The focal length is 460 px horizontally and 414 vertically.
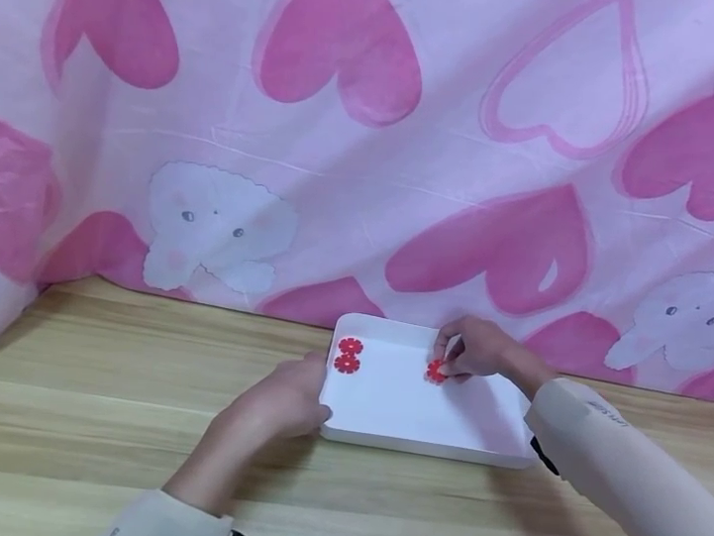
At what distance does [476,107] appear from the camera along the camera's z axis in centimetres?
44.9

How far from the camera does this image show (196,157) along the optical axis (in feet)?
1.71

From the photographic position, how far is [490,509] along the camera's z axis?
0.46 m

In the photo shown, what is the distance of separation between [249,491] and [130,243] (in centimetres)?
33.9

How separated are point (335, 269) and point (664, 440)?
1.621ft

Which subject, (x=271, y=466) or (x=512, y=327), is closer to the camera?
(x=271, y=466)

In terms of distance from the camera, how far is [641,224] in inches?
19.43

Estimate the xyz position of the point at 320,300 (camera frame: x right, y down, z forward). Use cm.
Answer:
(-4.5, 4.6, 60.1)

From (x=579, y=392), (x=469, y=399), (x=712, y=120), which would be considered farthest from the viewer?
(x=469, y=399)

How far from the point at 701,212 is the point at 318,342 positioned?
491 millimetres

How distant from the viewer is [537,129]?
1.447 ft

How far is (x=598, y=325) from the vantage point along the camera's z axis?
589 mm

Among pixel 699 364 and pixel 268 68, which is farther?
pixel 699 364

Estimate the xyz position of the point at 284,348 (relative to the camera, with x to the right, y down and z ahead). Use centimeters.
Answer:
(-8.8, 11.2, 59.2)

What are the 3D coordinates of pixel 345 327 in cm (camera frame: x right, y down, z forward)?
(-1.4, 9.1, 63.8)

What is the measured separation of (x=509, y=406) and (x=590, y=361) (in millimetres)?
160

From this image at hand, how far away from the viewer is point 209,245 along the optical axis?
55.9cm

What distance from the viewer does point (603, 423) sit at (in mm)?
347

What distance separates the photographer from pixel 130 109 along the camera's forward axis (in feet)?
1.61

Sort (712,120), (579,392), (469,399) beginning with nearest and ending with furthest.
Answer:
(579,392), (712,120), (469,399)

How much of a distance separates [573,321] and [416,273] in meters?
0.24

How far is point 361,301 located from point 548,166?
288 millimetres

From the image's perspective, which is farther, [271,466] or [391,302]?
[391,302]
